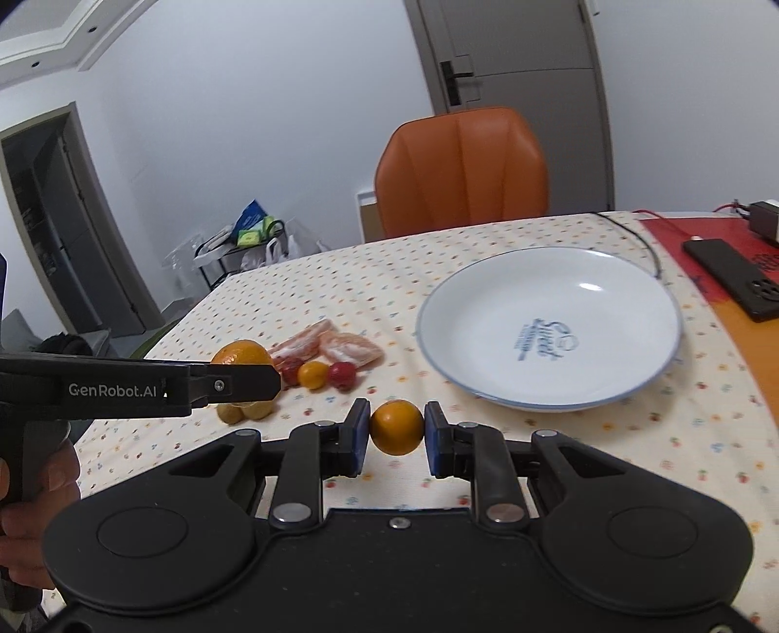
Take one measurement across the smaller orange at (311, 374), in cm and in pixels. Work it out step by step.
Actual size ≈ 2.6 cm
Edges: (297, 373), (327, 377)
Size in the image = √((327 - 297)² + (377 - 373)²) = 30 px
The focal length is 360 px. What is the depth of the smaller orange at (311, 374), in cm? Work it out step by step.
Depth = focal length × actual size / size in the image = 360 × 2.6 / 30 = 31.2 cm
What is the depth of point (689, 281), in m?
0.283
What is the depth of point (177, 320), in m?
2.498
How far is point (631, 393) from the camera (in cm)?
17.2
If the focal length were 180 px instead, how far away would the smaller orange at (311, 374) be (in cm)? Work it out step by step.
Depth = focal length × actual size / size in the image = 180 × 2.6 / 30 = 15.6 cm
